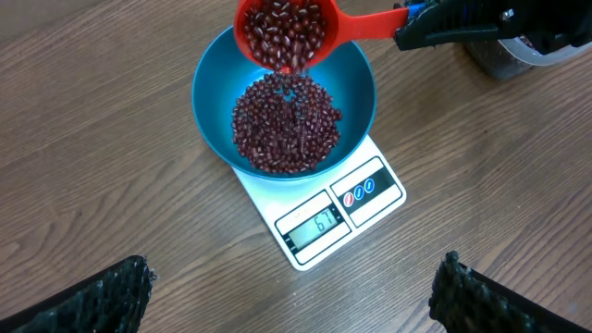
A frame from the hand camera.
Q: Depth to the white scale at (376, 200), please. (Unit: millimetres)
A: 338 mm
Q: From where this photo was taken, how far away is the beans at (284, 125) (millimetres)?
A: 318 mm
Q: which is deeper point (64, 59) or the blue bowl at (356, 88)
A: Point (64, 59)
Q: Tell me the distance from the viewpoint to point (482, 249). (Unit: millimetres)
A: 346 mm
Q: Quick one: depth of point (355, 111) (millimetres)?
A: 309 mm
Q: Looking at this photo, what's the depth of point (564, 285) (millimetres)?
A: 341 mm
